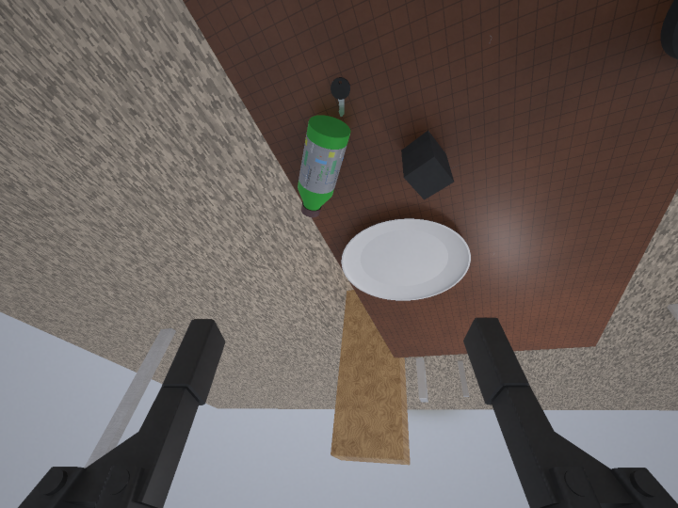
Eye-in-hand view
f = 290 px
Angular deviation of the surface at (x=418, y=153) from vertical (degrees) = 0
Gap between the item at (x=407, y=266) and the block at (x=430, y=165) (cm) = 7.3
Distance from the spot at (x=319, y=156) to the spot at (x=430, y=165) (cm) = 13.1
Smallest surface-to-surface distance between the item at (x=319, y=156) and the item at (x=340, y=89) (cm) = 0.5
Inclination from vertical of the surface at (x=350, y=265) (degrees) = 70
